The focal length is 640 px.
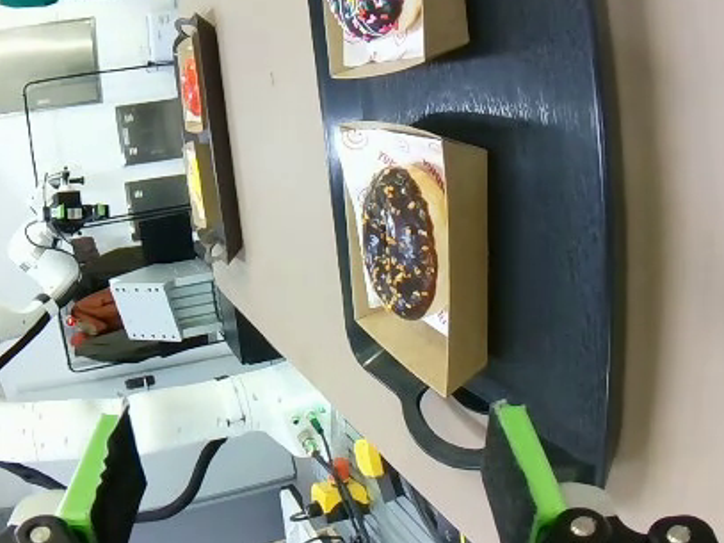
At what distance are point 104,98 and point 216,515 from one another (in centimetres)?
321.2

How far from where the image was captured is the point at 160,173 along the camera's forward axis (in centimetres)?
410.9

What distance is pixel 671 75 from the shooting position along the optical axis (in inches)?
8.59

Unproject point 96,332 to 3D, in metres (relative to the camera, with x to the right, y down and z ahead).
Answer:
(-1.739, 0.413, 3.991)

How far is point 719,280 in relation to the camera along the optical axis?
0.217 meters

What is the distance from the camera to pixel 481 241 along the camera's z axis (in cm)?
34.4

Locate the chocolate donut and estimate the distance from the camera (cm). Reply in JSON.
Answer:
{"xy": [399, 243], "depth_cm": 38.2}

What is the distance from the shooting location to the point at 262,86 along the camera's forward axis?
2.334 feet

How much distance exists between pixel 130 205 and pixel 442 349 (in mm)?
4052

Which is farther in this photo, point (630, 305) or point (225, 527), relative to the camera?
point (225, 527)

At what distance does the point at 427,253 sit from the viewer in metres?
0.354

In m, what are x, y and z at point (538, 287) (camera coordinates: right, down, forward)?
(0.089, 0.008, 0.317)

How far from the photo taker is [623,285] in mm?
264

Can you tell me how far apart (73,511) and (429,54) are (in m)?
0.273

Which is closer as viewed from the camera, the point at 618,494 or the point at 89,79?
the point at 618,494

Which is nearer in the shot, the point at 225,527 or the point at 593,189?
the point at 593,189

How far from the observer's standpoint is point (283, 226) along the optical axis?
73.5 cm

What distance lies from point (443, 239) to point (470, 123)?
0.066 meters
